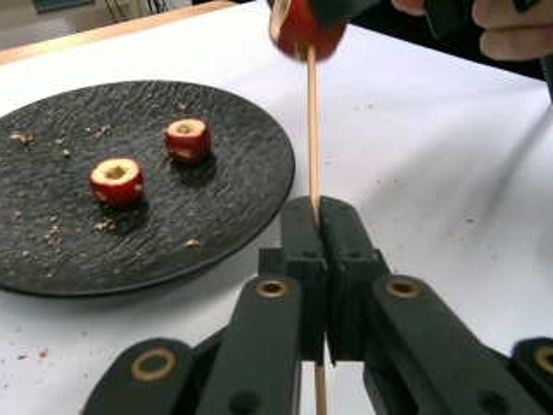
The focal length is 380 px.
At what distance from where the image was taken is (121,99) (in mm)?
295

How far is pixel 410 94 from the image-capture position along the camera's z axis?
36.9cm

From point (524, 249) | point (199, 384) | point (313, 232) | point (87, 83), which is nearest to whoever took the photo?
point (199, 384)

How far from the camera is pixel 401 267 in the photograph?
0.692 feet

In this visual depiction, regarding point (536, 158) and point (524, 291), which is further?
point (536, 158)

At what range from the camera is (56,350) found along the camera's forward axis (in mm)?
166

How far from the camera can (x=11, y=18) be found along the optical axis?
3.963 ft

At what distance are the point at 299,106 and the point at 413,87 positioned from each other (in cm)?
12.9

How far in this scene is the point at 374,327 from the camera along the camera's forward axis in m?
0.071

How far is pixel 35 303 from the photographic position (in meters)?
0.182

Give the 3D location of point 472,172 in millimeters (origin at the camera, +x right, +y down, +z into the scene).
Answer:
(147, -27, 280)

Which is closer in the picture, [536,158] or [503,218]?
[503,218]

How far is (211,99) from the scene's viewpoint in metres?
0.298

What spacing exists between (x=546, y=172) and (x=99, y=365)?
32.4 centimetres

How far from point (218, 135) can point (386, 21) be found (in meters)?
0.376

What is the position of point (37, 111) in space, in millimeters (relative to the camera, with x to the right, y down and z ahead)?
(-173, -69, 269)

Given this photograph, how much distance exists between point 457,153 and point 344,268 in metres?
0.262

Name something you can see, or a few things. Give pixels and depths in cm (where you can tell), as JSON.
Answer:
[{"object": "thin wooden skewer", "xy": [311, 130]}, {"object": "plate", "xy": [14, 225], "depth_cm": 19.9}]
